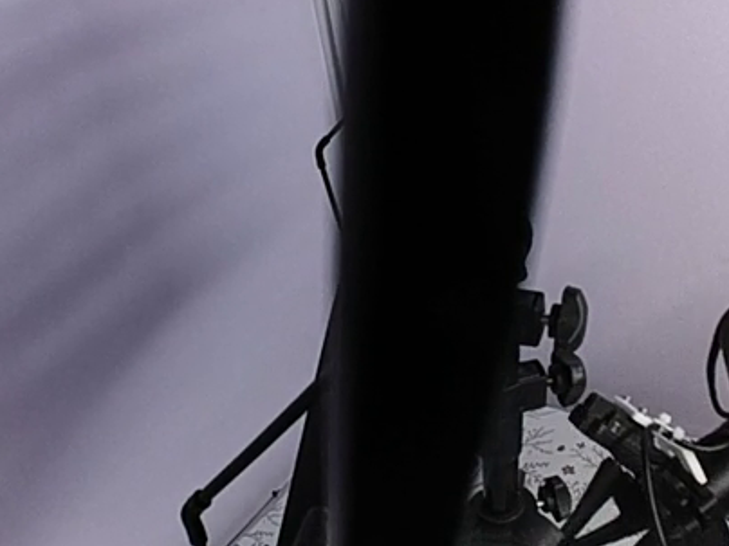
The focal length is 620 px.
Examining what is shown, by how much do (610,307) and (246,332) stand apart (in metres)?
0.452

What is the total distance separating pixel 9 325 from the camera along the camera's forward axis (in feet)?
1.470

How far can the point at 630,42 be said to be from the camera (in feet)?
1.892

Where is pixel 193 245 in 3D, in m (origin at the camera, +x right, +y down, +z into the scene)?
(-0.174, -0.026, 0.612)

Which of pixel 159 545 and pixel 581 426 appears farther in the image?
pixel 159 545

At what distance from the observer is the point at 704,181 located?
60.5cm

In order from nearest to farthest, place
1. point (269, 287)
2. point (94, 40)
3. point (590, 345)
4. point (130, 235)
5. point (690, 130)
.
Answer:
point (94, 40)
point (130, 235)
point (690, 130)
point (269, 287)
point (590, 345)

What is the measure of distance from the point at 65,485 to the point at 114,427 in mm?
76

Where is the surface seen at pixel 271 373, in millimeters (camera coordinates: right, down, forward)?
(-114, 125, 745)

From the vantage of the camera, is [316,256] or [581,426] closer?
[581,426]

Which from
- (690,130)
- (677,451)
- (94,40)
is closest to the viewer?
(677,451)

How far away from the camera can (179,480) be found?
2.084ft

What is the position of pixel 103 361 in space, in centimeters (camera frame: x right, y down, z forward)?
(-24.1, 8.5, 53.4)

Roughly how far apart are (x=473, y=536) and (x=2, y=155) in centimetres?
43.0

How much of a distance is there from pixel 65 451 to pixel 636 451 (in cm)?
47.1

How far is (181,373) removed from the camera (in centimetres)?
61.9

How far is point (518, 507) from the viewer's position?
0.314 metres

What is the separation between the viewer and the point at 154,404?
0.594m

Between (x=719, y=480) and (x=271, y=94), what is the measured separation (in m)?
0.582

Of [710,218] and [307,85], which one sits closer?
[710,218]

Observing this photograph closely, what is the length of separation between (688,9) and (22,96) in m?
0.628

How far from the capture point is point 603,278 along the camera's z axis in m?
0.729

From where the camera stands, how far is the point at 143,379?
22.77 inches
